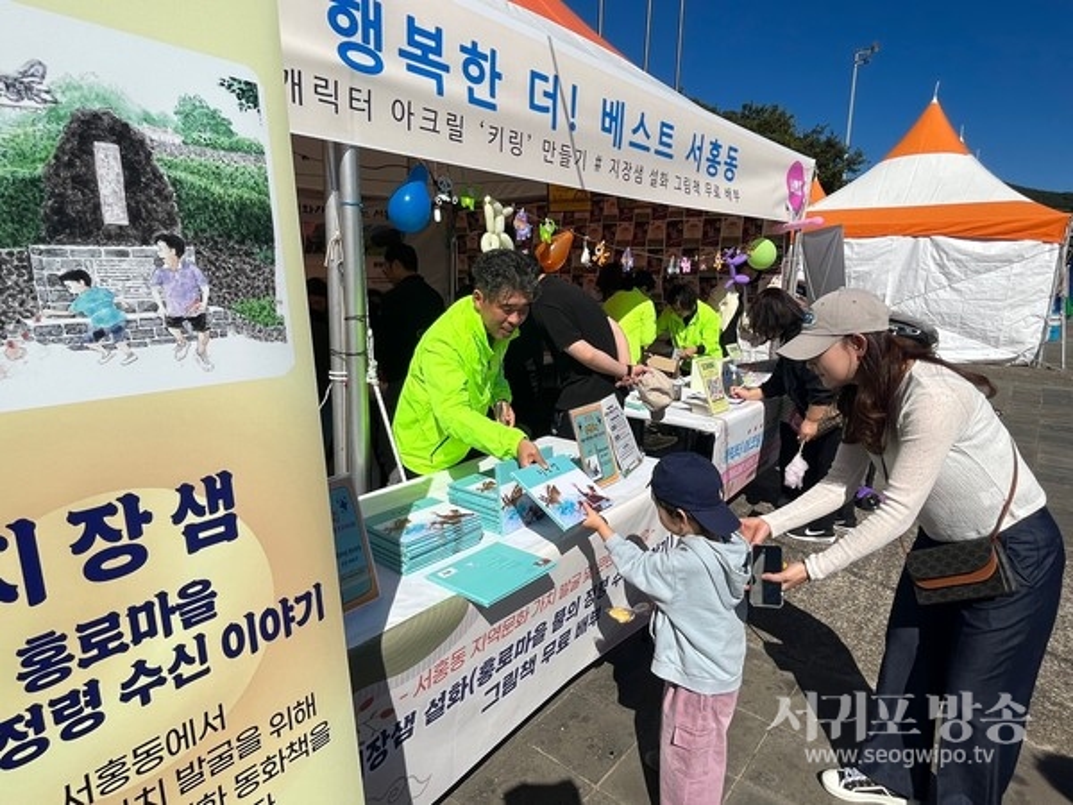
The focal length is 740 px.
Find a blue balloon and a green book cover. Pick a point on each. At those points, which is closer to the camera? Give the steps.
Blue balloon: at (412, 203), depth: about 235.0 cm
Green book cover: at (490, 573), depth: about 170.2 cm
Compare the depths: 170.2 < 235.0
Closer: green book cover
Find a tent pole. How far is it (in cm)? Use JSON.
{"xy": [354, 321], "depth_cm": 204.9}
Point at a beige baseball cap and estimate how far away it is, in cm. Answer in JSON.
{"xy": [837, 322], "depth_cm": 154.3}
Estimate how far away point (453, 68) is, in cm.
206.0
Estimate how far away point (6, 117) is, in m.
0.804
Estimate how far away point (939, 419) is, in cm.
150.6
